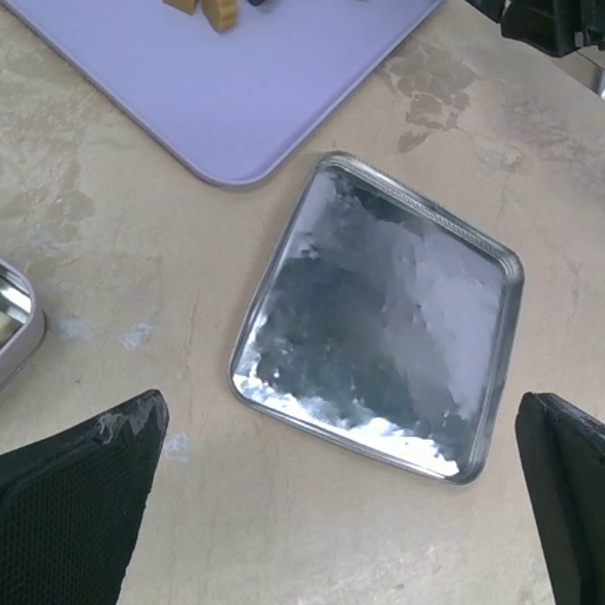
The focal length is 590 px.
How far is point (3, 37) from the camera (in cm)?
34.6
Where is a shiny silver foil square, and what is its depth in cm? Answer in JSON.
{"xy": [370, 360], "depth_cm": 39.7}
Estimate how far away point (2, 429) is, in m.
0.303
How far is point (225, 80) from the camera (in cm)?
39.9
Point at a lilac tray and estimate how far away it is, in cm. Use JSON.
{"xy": [228, 93], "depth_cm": 39.9}
